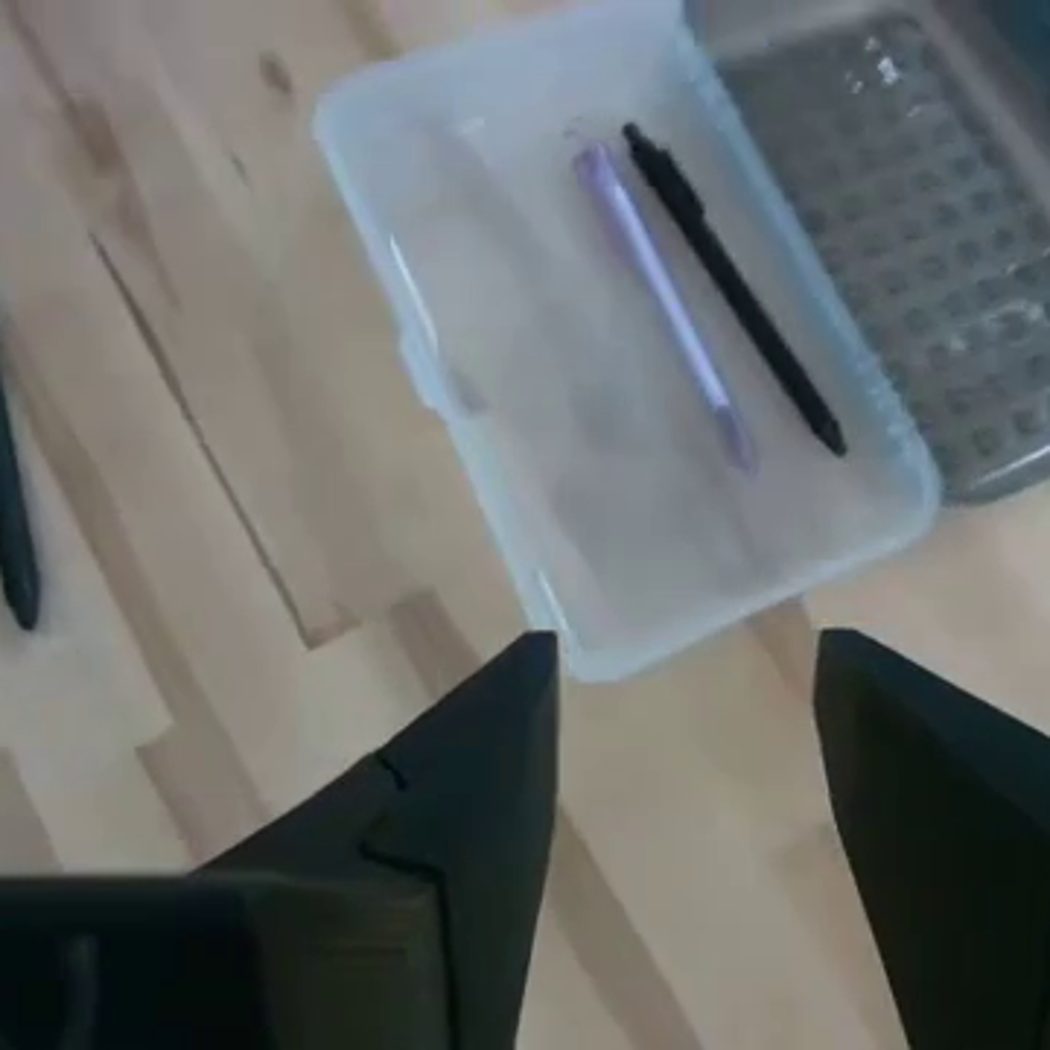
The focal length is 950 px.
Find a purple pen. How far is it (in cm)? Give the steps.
Position in the image: (596, 170)
Endpoints: (586, 151), (757, 466)
Apparent size = √((757 − 586)² + (466 − 151)²) = 358 px
Real size ≈ 13.6 cm
Depth = focal length × real size ÷ apparent size = 950 × 13.6 ÷ 358 = 36.1 cm
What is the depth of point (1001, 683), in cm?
31.9
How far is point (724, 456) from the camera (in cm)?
32.8
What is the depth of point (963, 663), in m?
0.319
